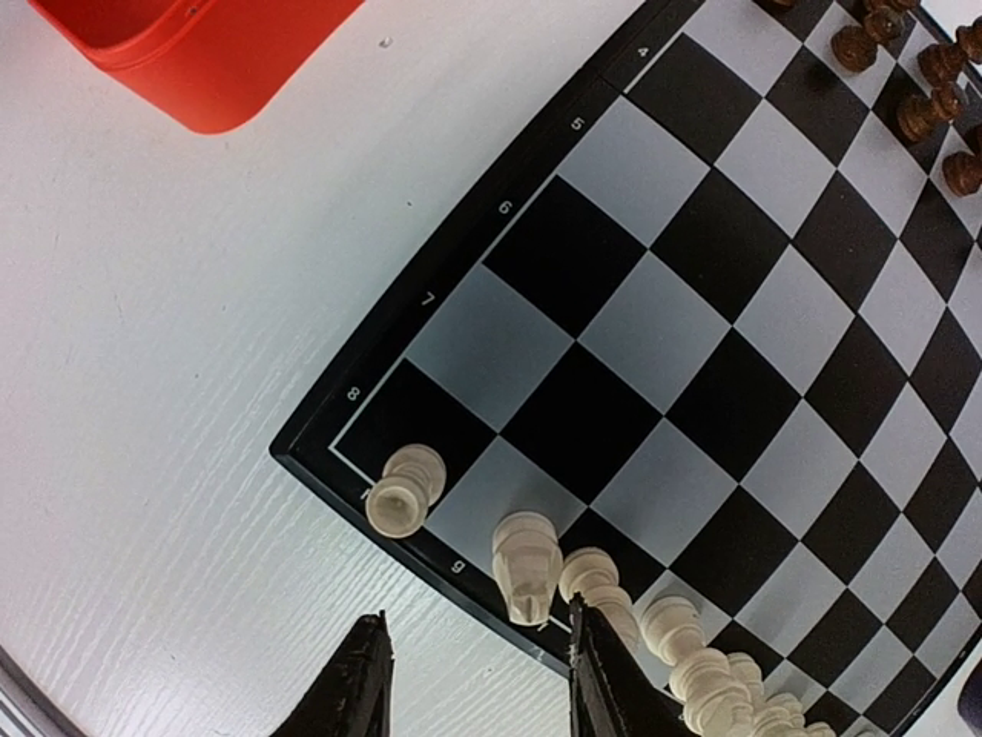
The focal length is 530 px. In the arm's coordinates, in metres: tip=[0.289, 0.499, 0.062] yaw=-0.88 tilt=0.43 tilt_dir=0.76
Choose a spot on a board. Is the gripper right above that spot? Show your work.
Board: pixel (461, 254)
Going straight down, the gripper lands at: (482, 555)
Gap right in the image: about -0.005 m
Gap up in the image: about 0.081 m
Image right, in the arm's axes = (cos(yaw), sin(yaw)) = (cos(-0.88), sin(-0.88)) = (0.637, -0.771)
Image up, in the arm's axes = (-sin(yaw), cos(yaw)) = (0.771, 0.637)
Move = gap right * image right + gap up * image up = -0.005 * (0.637, -0.771) + 0.081 * (0.771, 0.637) = (0.059, 0.055) m
New position = tip + move = (0.289, 0.499) + (0.059, 0.055) = (0.348, 0.554) m
Distance to move = sqrt(0.059^2 + 0.055^2) = 0.081 m
Lined up (within 0.02 m)? 0.081 >= 0.02, so no
